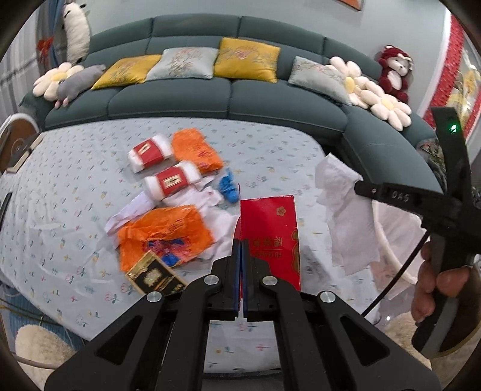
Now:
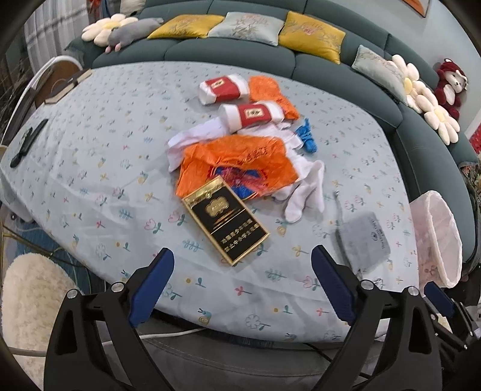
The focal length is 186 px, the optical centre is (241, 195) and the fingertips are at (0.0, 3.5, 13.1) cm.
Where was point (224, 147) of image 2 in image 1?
[150, 222]
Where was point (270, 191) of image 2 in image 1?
[193, 256]
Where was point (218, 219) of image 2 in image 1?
[155, 287]
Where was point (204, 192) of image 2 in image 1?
[141, 266]
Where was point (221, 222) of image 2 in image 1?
[158, 289]
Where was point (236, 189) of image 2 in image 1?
[166, 258]
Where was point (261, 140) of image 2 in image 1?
[177, 210]
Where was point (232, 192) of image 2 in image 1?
[162, 263]
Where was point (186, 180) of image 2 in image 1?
[126, 256]
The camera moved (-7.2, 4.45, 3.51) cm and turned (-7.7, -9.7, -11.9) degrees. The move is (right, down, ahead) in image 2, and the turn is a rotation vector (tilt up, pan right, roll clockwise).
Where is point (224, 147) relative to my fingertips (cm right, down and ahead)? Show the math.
Same point in image 1: (150, 222)
Lens distortion: too large to triangulate
Estimated depth ~ 23.9 cm
Right of the camera = (x - centre x) * depth / focal length = (224 - 241) * 23.9 / 186 = -2.2 cm
Down from the camera = (y - centre y) * depth / focal length = (147 - 195) * 23.9 / 186 = -6.2 cm
From the fingertips = (right, down, depth) - fingertips = (-2.2, -6.2, 23.9) - (0.0, 3.5, 13.1) = (-2.2, -9.7, 10.8) cm
Between the fingers? no
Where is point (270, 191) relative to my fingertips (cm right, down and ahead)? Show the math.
Same point in image 1: (193, 256)
Lens distortion: too large to triangulate
Estimated depth ~ 21.9 cm
Right of the camera = (x - centre x) * depth / focal length = (270 - 241) * 21.9 / 186 = 3.4 cm
Down from the camera = (y - centre y) * depth / focal length = (191 - 195) * 21.9 / 186 = -0.5 cm
From the fingertips = (right, down, depth) - fingertips = (3.4, -0.5, 21.9) - (0.0, 3.5, 13.1) = (3.4, -4.0, 8.8) cm
Between the fingers? no
